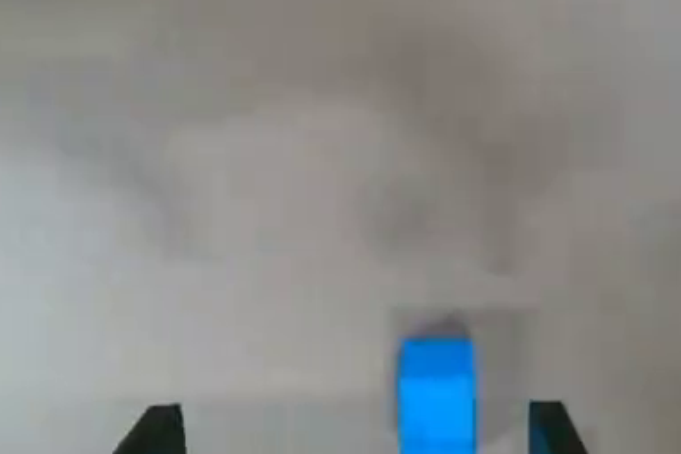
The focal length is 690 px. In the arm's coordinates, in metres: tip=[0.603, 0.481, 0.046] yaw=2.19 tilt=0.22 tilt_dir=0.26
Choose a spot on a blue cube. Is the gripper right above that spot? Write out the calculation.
Blue cube: at (439, 419)
Going straight down, the gripper lands at: (379, 329)
Gap right in the picture ≈ 0.017 m
Gap up in the picture ≈ -0.010 m
Picture right, in the arm's axes = (cos(yaw), sin(yaw)) = (cos(2.19), sin(2.19)) = (-0.580, 0.814)
Picture up, in the arm's axes = (-sin(yaw), cos(yaw)) = (-0.814, -0.580)
Move = gap right × picture right + gap up × picture up = 0.017 × (-0.580, 0.814) + (-0.010) × (-0.814, -0.580) = (-0.002, 0.020) m
Goal = tip + move = (0.603, 0.481) + (-0.002, 0.020) = (0.601, 0.501) m
Length of the move = √((-0.002)² + 0.020²) = 0.02010 m
Lined up (within 0.02 m)? 0.02010 ≥ 0.02, so no
